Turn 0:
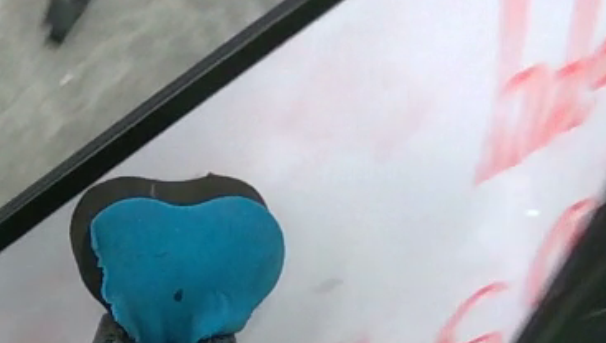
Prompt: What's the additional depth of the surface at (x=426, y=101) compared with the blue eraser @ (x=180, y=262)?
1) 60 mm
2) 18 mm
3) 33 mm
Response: 3

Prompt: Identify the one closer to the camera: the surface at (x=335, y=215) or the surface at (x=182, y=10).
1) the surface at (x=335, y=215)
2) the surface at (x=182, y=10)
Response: 1

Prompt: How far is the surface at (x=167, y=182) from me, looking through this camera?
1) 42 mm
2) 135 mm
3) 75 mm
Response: 2

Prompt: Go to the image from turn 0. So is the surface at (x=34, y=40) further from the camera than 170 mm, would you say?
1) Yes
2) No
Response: 1

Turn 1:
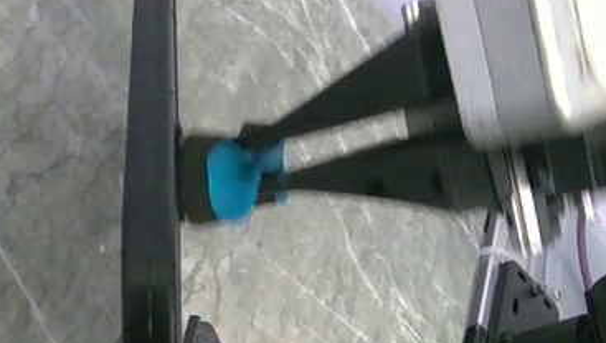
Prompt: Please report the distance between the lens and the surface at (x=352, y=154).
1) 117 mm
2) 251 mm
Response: 2

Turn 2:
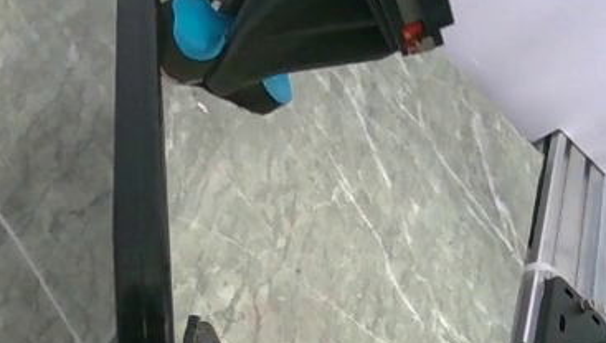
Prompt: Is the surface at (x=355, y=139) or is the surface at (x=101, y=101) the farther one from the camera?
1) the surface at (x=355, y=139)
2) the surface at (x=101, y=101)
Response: 1

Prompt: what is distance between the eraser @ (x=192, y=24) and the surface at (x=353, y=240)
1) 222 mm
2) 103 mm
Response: 1

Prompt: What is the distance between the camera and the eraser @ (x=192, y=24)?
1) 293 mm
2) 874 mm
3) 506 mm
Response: 1

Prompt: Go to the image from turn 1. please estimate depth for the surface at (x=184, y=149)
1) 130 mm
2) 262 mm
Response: 2

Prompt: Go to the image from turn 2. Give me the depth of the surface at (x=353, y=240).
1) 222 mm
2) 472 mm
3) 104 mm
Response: 2

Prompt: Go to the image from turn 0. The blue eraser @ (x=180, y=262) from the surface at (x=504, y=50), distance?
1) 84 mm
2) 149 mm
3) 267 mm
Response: 1

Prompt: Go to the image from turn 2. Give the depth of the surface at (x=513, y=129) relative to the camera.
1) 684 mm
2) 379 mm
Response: 1

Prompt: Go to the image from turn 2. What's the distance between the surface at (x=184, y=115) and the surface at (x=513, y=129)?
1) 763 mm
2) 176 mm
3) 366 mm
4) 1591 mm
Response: 3

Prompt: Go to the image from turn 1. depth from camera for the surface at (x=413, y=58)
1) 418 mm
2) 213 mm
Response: 2

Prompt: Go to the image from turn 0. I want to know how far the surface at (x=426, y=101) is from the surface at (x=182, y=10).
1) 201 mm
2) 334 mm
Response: 2

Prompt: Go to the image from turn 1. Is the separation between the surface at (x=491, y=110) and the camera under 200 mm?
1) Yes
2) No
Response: 1

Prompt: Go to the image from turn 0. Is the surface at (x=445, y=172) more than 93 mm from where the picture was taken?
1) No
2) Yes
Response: 2

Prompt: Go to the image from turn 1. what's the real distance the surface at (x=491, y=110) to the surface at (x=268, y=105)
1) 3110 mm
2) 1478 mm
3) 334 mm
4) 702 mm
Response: 3

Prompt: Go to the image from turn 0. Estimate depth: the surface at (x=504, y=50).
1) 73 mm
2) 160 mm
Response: 2

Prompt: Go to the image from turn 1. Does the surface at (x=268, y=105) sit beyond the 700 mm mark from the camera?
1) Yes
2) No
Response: 2

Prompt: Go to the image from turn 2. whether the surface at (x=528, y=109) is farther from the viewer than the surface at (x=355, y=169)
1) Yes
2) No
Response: 1

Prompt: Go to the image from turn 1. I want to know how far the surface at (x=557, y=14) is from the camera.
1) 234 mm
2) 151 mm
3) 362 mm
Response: 2

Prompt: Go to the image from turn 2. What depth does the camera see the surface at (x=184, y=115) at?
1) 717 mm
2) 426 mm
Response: 2

